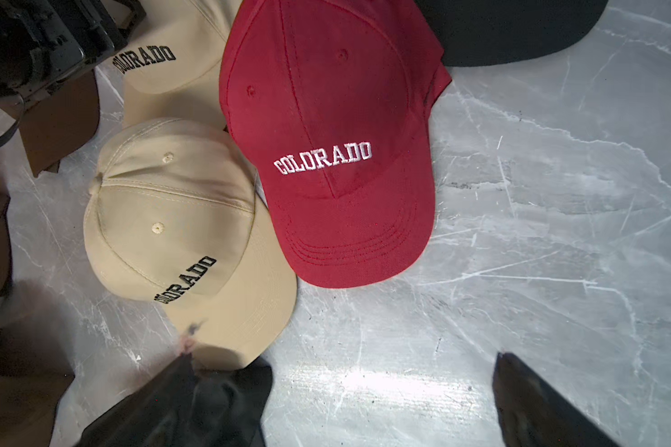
In the wrist camera image, pointing straight at the red cap near column 328, row 121 requires the gripper to move up.
Looking down the gripper's axis, the fingertips are behind the red cap near column 328, row 121 by 0.155 metres.
Laterally, the red cap near column 328, row 121 lies away from the gripper tips by 0.013 metres to the left.
